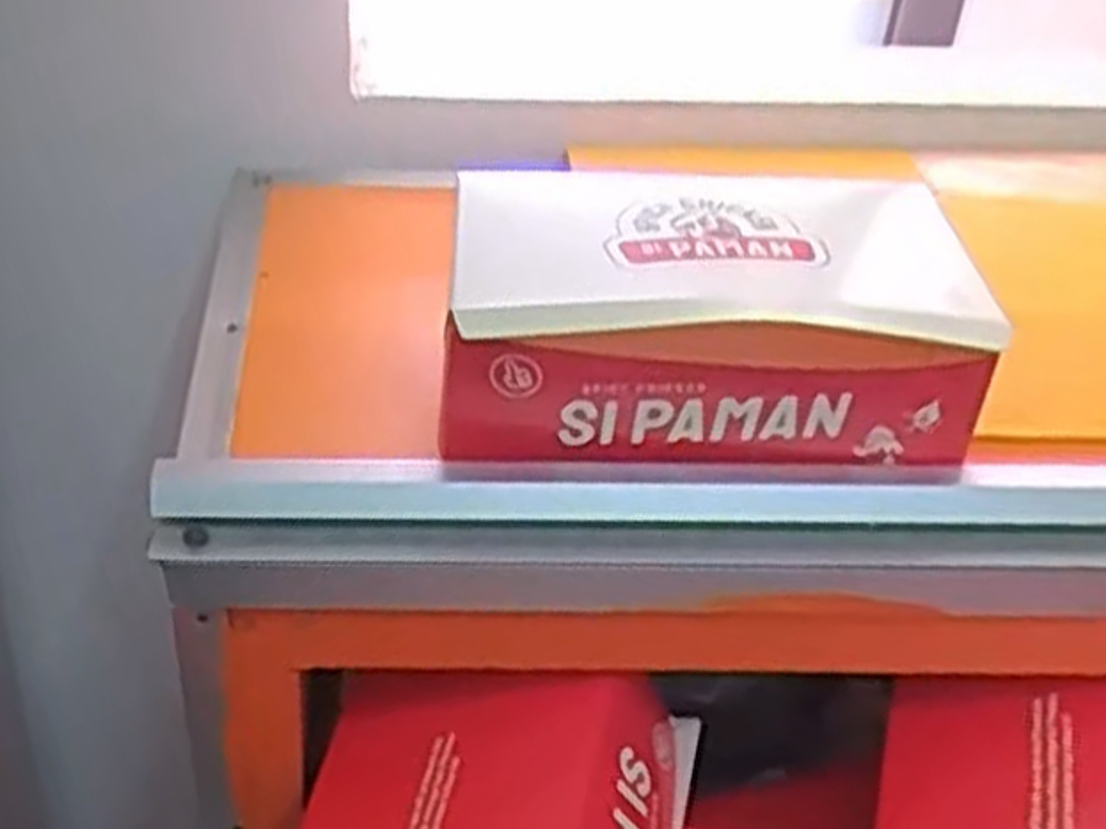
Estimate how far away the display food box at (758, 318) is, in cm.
47.2
